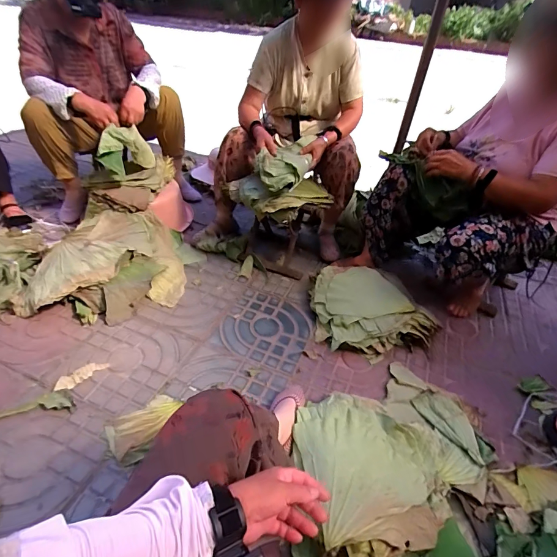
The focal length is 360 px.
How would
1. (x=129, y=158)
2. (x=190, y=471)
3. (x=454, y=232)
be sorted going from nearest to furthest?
1. (x=190, y=471)
2. (x=454, y=232)
3. (x=129, y=158)

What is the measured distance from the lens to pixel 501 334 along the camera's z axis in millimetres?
1289

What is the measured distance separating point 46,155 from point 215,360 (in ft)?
3.595

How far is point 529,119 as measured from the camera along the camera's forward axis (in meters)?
1.269

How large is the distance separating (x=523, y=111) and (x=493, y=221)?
490 mm

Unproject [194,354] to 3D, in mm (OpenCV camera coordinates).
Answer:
(-247, 222, 1061)

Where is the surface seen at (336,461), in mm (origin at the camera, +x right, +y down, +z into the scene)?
(122, 382, 755)

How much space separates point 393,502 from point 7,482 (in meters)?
0.802

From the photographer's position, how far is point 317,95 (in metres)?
1.491

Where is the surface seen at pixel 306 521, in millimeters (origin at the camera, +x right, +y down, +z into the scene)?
(35, 300, 446)

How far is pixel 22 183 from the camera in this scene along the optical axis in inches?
73.67

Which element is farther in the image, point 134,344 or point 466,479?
point 134,344

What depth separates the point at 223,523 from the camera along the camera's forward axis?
36.4 centimetres

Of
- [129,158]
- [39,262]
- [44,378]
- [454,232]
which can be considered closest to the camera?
[44,378]

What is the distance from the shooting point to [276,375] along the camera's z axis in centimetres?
102.6

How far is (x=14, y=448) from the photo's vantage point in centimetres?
81.5

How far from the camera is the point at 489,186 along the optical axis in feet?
3.681

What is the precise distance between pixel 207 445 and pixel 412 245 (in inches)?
52.32

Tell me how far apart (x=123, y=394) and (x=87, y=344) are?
0.726 ft

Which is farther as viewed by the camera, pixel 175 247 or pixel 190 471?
pixel 175 247

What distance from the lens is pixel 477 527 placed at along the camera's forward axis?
2.444 ft

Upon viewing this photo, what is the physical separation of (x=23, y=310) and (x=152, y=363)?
1.573 feet

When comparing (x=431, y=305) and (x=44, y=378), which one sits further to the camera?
(x=431, y=305)
